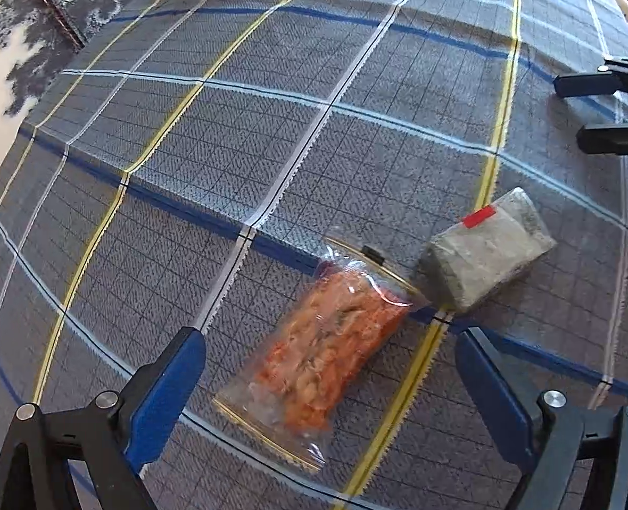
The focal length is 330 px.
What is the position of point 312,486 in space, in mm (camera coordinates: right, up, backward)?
(-2, -115, -133)

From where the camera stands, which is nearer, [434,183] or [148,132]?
[434,183]

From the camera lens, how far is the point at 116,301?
0.588 feet

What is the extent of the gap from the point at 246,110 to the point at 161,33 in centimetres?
19.6

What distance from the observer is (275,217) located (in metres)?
0.18

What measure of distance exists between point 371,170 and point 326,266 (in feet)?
0.20

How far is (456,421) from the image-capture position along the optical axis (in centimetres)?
13.3

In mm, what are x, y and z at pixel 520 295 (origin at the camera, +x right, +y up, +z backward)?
(107, -22, -145)

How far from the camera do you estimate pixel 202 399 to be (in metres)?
0.15

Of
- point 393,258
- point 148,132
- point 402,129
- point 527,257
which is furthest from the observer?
point 148,132

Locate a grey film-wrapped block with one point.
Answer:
(487, 256)

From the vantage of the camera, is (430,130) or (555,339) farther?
(430,130)

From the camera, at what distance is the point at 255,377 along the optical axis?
13.7 centimetres

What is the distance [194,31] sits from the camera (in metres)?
0.26

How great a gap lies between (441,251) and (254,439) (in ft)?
0.42

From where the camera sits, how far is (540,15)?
0.21 meters

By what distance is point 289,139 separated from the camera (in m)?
0.19

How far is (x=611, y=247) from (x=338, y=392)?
18.4 centimetres
